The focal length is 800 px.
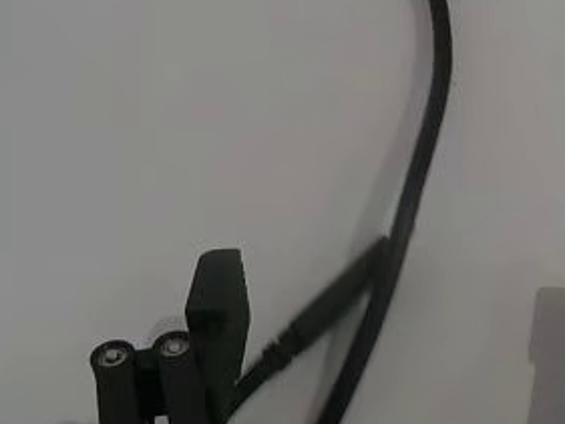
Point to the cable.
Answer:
(437,83)

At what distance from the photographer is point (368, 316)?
0.176 metres

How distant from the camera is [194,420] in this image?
5.34 inches

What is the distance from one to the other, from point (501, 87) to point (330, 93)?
0.150ft

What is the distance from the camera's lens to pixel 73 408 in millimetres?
187

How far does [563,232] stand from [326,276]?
56mm

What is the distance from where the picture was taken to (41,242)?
215mm

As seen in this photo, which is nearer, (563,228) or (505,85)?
(563,228)

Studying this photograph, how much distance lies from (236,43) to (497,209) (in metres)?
0.096

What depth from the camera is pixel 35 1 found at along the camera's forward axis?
270 mm

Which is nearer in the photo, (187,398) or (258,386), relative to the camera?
(187,398)

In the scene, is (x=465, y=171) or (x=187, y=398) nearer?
(x=187, y=398)

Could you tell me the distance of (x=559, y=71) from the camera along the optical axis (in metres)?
0.200

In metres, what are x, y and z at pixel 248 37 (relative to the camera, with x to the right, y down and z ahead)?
(-0.009, -0.051, 0.236)

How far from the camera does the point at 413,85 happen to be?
0.210 m

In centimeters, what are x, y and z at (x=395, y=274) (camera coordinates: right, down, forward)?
(2.6, 1.4, 18.0)

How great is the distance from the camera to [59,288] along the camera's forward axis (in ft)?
0.676

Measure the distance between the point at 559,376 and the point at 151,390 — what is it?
0.082m
